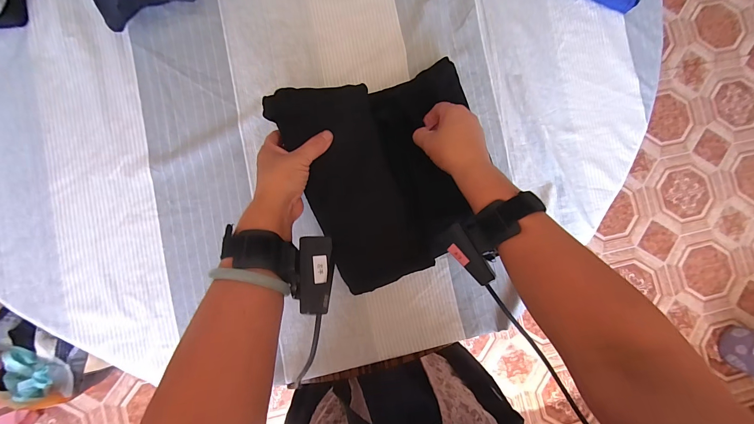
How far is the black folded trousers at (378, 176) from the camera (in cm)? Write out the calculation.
Edges: (287, 88), (370, 292)
Real size ~ 26.3 cm
Apparent size = sqrt((370 - 287)**2 + (292 - 88)**2) = 220 px
Focal length ~ 320 px
Depth = focal length * real size / apparent size = 320 * 26.3 / 220 = 38.3 cm
